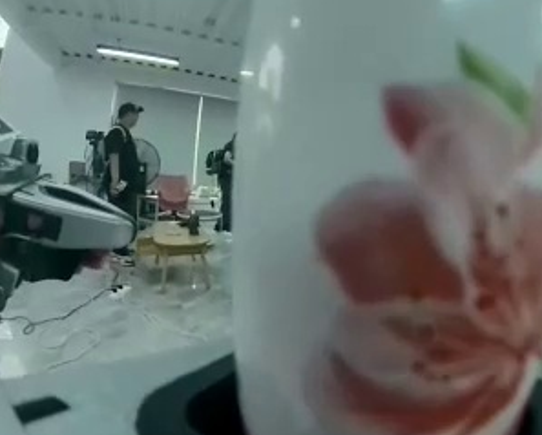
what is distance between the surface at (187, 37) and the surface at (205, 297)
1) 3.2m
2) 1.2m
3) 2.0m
1
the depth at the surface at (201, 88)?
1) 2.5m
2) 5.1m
2
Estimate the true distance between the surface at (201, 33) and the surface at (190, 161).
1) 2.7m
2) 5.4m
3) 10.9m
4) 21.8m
1
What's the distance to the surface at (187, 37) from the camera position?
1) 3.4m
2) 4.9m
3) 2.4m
1
